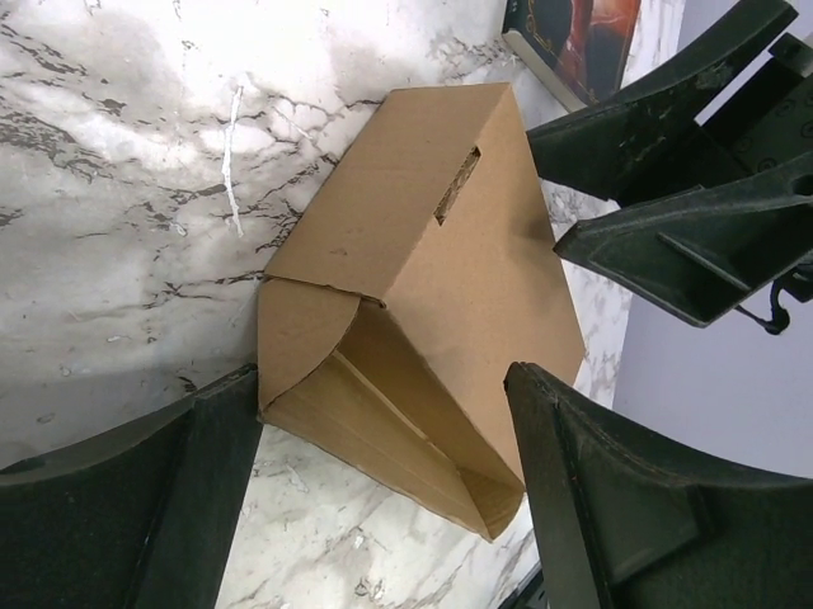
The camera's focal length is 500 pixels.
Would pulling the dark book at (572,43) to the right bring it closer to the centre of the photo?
no
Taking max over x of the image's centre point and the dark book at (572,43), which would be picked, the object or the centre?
the object
